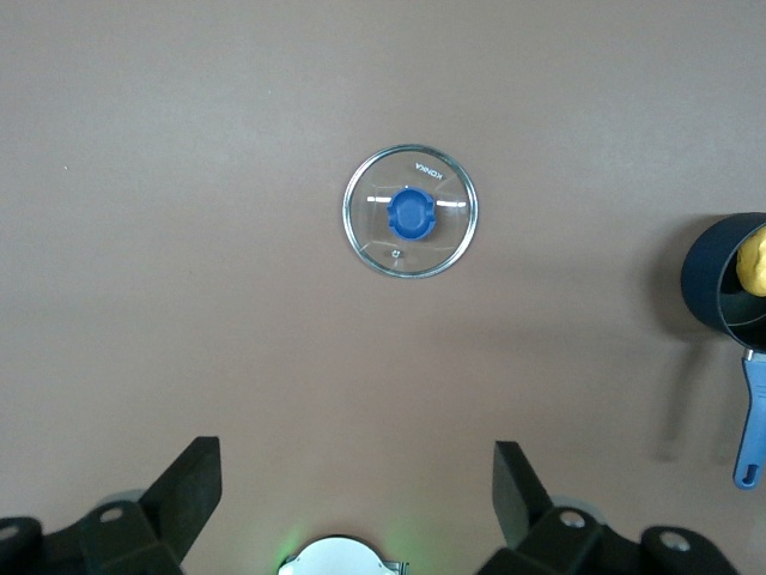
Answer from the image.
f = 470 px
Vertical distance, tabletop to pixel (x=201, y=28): 0.0 cm
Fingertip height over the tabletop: 46.6 cm
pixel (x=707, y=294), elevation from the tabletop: 6.0 cm
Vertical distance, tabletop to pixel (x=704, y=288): 5.4 cm
